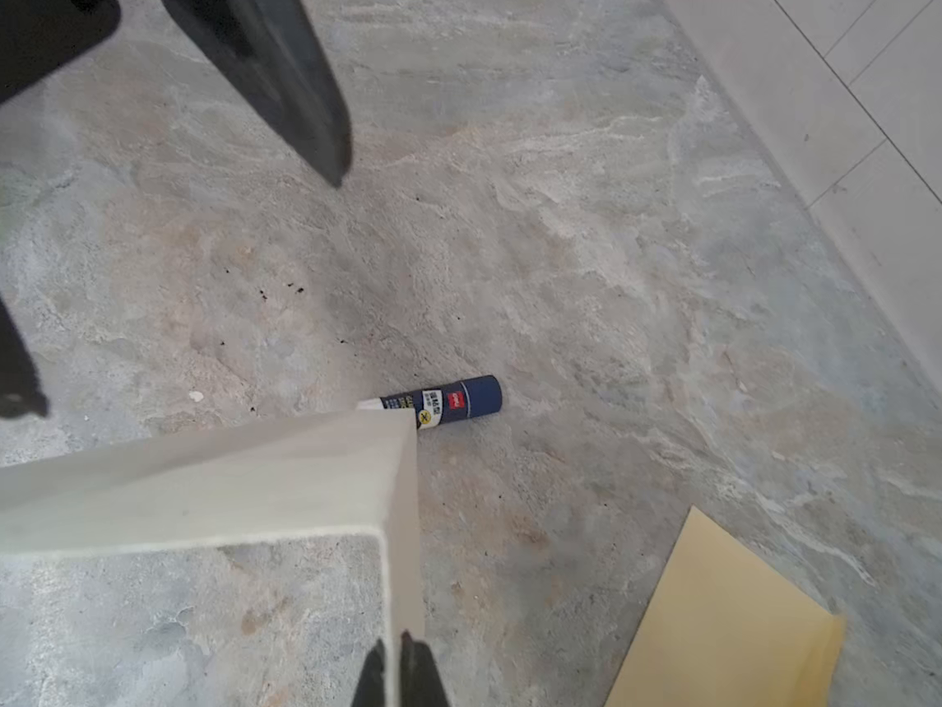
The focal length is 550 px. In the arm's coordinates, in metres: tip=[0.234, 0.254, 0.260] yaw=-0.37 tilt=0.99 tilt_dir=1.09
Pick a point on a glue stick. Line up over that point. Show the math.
Glue stick: at (443, 402)
Spot straight below the gripper: (311, 694)
Gap right in the picture ~ 0.073 m
Gap up in the picture ~ 0.157 m
Picture right, in the arm's axes = (cos(yaw), sin(yaw)) = (cos(-0.37), sin(-0.37)) = (0.932, -0.362)
Picture up, in the arm's axes = (-sin(yaw), cos(yaw)) = (0.362, 0.932)
Move = gap right * picture right + gap up * picture up = 0.073 * (0.932, -0.362) + 0.157 * (0.362, 0.932) = (0.125, 0.120) m
Target = tip + move = (0.234, 0.254) + (0.125, 0.120) = (0.359, 0.374) m
Distance to move = sqrt(0.125**2 + 0.120**2) = 0.173 m
Lined up before the move (within 0.02 m)? 0.173 >= 0.02, so no
